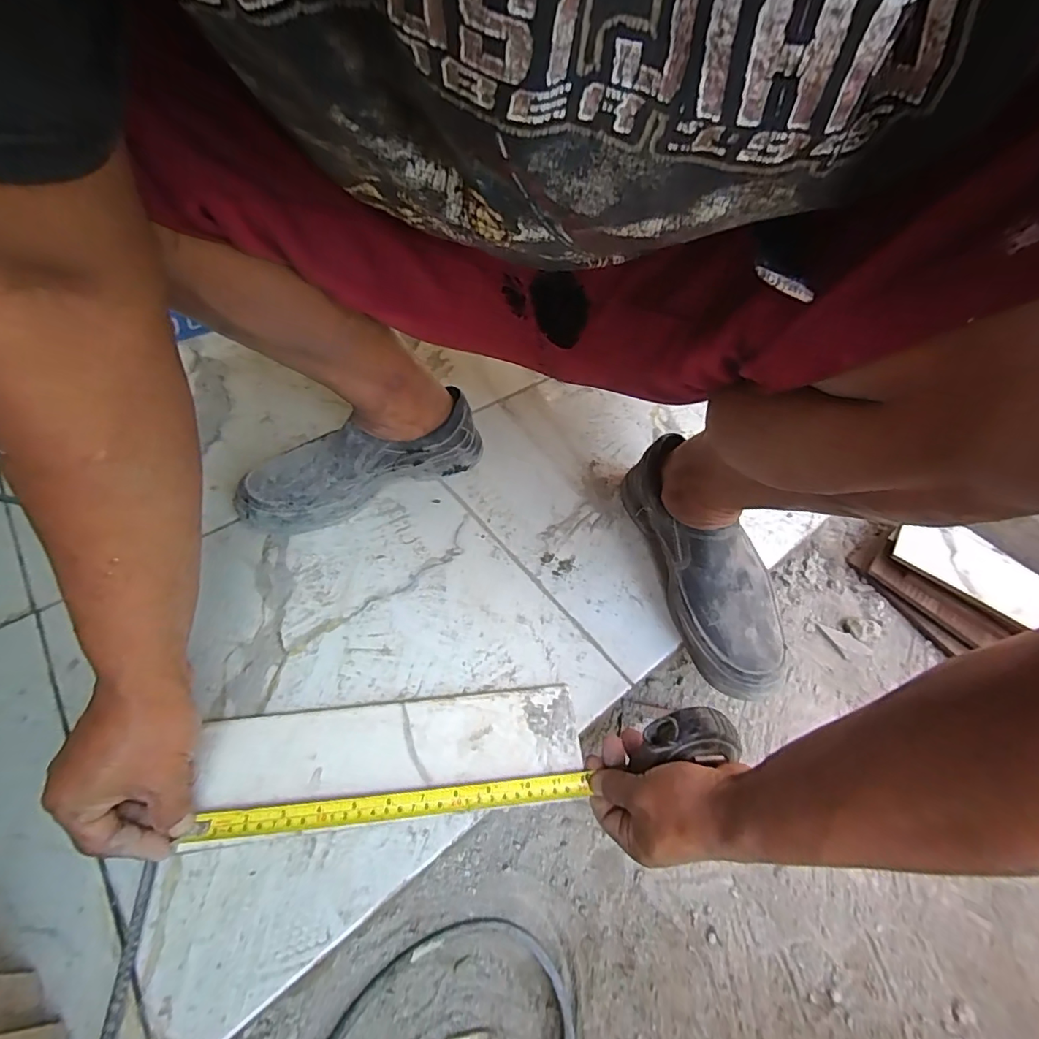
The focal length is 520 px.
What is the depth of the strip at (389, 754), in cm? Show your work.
Edge pixels: (197, 766), (574, 727)
True span ≈ 31.1 cm
Apparent span = sqrt((574 - 197)^2 + (766 - 727)^2) = 379 px
Distance from the camera = focal length * true span / apparent span = 520 * 31.1 / 379 = 42.7 cm
